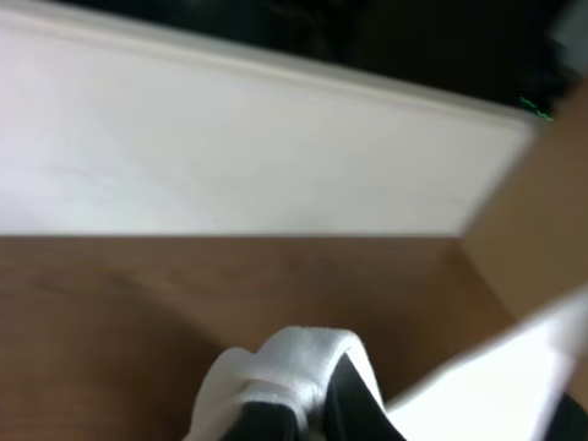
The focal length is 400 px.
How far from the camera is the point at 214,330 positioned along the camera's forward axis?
680 millimetres

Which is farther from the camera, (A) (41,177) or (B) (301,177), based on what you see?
(B) (301,177)

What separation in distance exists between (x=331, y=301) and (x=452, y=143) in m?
0.444

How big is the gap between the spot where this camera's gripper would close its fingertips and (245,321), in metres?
0.640

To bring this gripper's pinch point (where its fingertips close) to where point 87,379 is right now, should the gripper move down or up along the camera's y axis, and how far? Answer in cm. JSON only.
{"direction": "down", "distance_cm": 18.6}

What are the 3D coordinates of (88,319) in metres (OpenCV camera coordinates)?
(-0.316, 0.152, 0.625)

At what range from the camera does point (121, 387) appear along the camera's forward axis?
0.565 metres

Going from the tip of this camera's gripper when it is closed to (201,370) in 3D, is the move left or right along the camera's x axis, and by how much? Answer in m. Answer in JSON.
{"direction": "left", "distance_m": 0.146}

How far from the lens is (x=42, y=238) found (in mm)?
706

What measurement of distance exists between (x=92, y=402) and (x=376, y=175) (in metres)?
0.657

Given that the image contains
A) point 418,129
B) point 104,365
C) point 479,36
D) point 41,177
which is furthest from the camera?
point 479,36

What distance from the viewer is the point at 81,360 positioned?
1.888 ft

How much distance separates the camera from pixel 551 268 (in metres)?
0.882

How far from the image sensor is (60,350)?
22.71 inches

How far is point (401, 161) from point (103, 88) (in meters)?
0.584

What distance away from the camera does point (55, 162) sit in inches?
24.65

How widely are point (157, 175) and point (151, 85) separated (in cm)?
16.5

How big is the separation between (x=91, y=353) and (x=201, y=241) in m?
0.296

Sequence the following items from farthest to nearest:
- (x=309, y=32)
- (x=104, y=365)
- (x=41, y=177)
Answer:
1. (x=309, y=32)
2. (x=41, y=177)
3. (x=104, y=365)

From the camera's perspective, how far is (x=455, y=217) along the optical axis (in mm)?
1083

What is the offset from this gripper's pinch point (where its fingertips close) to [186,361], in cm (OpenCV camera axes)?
(-16.9, 18.5, 52.7)

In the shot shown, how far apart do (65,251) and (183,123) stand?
307mm

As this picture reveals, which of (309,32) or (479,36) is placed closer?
(309,32)

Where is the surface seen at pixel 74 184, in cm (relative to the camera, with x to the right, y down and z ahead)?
(-35.8, -5.9, 66.2)

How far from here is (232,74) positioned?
617 millimetres

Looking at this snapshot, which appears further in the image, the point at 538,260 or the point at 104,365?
the point at 538,260

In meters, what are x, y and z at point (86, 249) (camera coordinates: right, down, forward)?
(-0.366, 0.051, 0.717)
